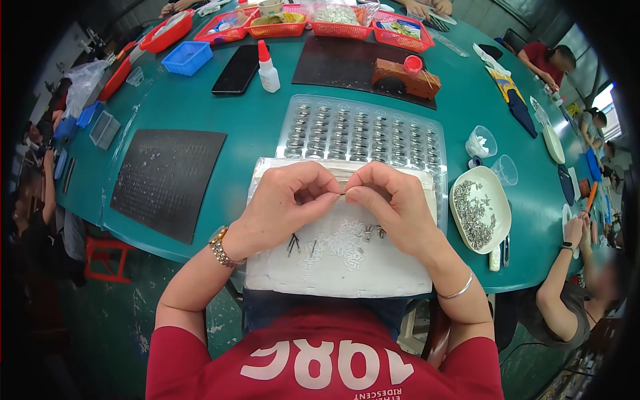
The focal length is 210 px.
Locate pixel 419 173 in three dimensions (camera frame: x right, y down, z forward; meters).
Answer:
(0.141, -0.061, 0.274)

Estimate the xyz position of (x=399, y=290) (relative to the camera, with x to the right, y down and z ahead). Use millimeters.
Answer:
(100, 100, 248)

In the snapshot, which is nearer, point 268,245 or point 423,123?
point 268,245

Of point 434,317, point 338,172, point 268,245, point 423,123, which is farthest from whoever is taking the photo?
point 434,317

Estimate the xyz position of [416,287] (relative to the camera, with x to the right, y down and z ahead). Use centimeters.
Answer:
(12.6, 9.9, 24.9)

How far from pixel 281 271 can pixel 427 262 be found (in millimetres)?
178

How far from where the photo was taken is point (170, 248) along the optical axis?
0.275 m

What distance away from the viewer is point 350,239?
0.255 meters

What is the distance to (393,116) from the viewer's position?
300 mm

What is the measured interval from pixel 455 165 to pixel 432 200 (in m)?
0.138

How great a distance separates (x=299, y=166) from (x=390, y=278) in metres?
0.178

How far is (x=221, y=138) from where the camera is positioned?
1.022 ft

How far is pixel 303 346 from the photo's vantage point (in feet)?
0.734

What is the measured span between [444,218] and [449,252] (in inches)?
3.32

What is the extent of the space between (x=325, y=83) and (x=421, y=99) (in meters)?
0.201

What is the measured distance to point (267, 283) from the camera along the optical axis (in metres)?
0.247

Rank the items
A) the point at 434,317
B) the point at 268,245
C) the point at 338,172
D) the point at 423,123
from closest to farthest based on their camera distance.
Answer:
the point at 268,245 < the point at 338,172 < the point at 423,123 < the point at 434,317

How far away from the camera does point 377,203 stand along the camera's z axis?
0.708ft

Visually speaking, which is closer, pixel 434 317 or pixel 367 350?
pixel 367 350

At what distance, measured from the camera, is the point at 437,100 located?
34.4 cm

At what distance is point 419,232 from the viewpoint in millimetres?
199

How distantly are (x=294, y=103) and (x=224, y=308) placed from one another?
1.092 m

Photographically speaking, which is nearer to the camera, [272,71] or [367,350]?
[367,350]
